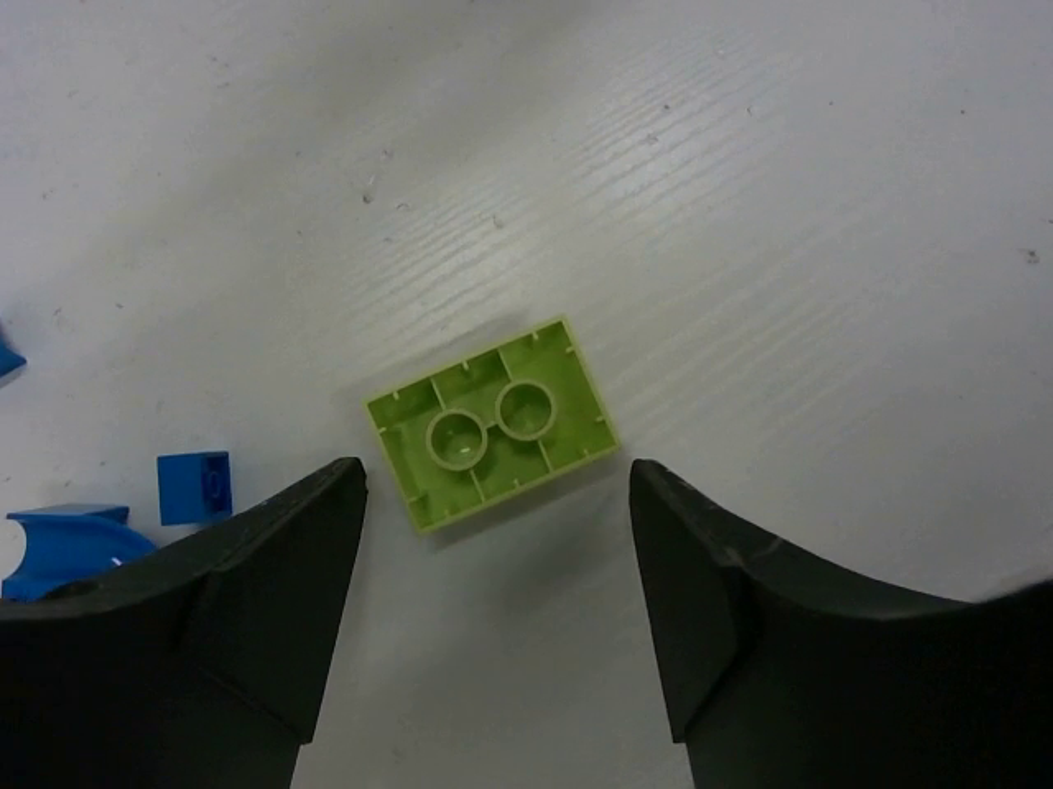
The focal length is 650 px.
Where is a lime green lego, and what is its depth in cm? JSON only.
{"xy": [505, 419], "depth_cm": 14.0}
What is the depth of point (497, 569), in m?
0.16
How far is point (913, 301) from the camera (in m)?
0.16
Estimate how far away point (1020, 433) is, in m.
0.16
